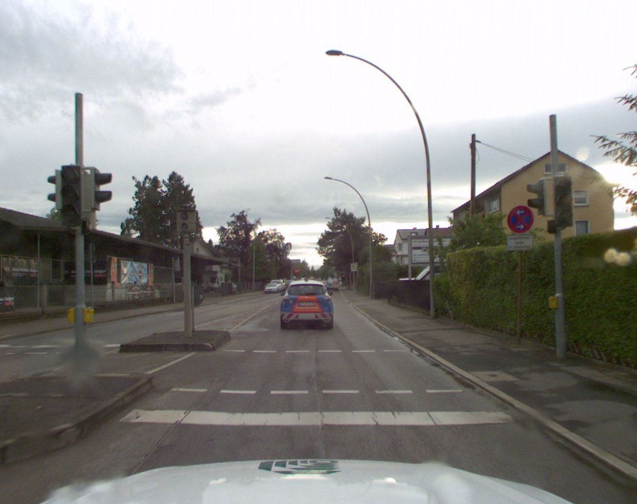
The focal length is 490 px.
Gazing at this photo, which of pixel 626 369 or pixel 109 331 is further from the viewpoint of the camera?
pixel 109 331

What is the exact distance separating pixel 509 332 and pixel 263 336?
249 inches

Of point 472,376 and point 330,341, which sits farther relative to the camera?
point 330,341

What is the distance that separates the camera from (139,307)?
28.1m

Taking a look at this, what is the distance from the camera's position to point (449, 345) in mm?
10835

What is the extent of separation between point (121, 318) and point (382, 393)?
1713 cm

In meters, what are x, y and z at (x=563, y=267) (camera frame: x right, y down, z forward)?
(4.36, 0.29, 9.05)

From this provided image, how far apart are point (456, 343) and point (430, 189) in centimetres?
815

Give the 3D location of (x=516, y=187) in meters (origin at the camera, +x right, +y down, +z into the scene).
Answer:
(17.17, -5.44, 44.18)

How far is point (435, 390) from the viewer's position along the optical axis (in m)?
6.68

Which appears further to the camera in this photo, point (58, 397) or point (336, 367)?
point (336, 367)

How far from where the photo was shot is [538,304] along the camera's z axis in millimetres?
9977

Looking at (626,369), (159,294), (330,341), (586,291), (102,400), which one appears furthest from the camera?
(159,294)

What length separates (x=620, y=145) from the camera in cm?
1047

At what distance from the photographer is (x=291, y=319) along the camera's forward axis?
1473cm

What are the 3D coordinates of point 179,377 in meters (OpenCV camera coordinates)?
(-2.25, 1.97, 7.55)

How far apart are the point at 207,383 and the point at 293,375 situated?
1.42m

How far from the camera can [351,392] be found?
651cm

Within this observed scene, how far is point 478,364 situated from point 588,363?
1699mm

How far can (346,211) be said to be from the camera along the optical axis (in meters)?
77.4

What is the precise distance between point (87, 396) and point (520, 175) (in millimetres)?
44461

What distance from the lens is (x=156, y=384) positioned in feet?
21.9

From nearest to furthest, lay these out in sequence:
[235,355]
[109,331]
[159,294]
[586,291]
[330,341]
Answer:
[586,291] < [235,355] < [330,341] < [109,331] < [159,294]
